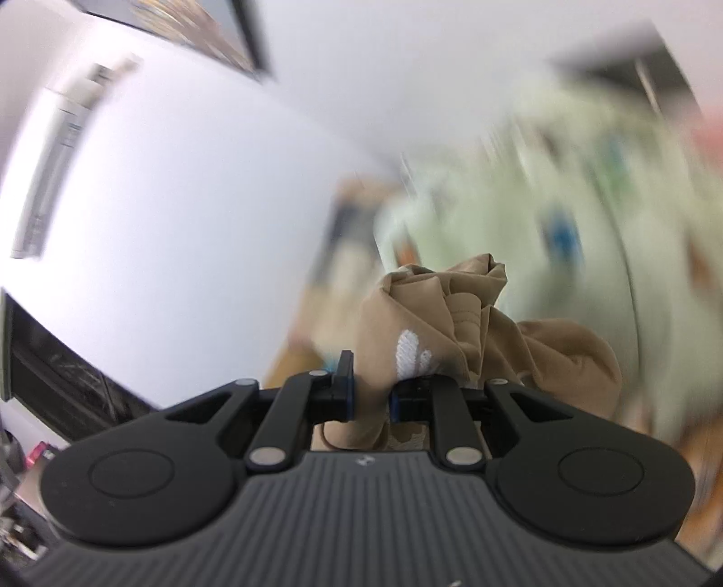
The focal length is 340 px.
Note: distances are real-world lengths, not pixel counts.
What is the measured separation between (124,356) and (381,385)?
1794 mm

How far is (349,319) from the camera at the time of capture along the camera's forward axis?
1.097 m

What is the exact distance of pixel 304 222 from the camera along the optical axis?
1.345 metres

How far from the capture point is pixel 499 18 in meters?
0.283

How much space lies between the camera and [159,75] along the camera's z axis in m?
1.077

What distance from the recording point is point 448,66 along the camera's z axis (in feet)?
1.470

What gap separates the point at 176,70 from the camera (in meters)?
1.086

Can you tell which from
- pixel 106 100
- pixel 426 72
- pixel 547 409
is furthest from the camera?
pixel 106 100

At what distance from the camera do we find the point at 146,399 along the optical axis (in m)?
1.430

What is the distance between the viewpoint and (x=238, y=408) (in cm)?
7.5

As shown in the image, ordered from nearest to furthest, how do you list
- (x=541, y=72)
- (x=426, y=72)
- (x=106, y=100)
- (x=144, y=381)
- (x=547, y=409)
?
1. (x=547, y=409)
2. (x=541, y=72)
3. (x=426, y=72)
4. (x=106, y=100)
5. (x=144, y=381)

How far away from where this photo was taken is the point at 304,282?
4.589 ft

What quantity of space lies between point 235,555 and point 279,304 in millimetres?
1419

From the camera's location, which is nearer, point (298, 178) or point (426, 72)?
point (426, 72)

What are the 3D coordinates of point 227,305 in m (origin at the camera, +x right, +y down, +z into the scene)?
(-0.609, 0.103, 1.373)

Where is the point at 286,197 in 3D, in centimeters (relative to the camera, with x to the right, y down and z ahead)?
(-32.8, -34.4, 131.3)

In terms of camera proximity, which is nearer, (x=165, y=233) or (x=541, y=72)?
(x=541, y=72)

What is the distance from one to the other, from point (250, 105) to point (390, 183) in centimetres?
67.9

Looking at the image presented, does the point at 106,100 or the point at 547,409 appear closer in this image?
the point at 547,409

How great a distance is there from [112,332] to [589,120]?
1.883m

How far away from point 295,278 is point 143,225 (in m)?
0.747

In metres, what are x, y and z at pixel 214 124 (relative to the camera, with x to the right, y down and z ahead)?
(-0.635, -0.656, 1.190)

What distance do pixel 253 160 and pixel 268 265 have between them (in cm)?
44.5
